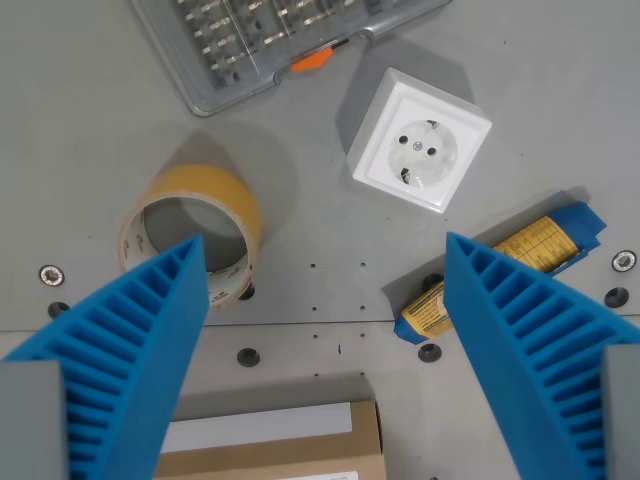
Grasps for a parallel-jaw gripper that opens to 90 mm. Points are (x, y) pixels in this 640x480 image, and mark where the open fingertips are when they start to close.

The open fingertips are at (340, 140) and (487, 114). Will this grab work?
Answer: Yes

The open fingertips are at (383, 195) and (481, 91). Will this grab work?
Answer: Yes

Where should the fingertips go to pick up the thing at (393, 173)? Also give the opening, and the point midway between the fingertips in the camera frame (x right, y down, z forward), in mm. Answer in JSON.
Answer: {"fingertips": [[351, 111], [473, 163]], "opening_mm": 84, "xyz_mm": [56, -67, 374]}

